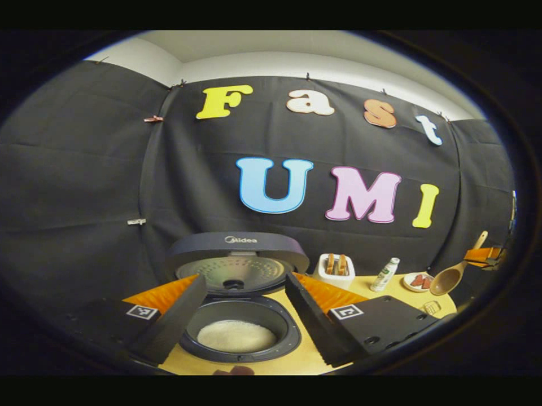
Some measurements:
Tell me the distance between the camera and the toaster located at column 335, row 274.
Roughly 0.534 metres
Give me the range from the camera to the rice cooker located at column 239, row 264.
Roughly 0.288 metres
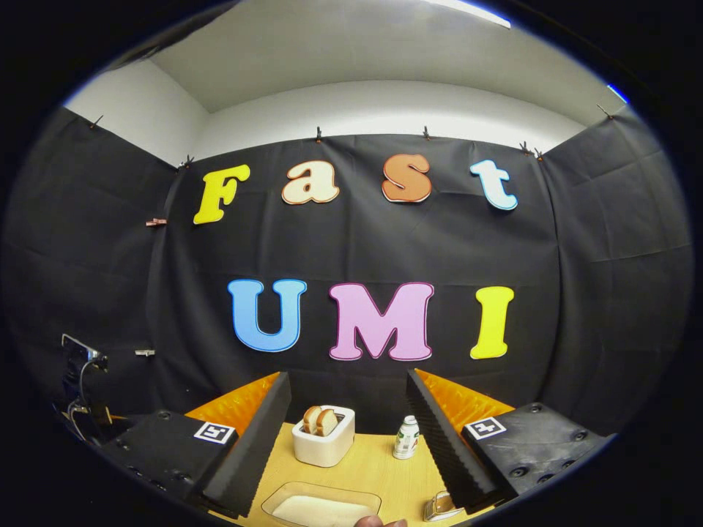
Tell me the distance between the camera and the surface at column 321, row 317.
Roughly 0.826 metres
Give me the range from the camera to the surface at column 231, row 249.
Roughly 0.876 metres
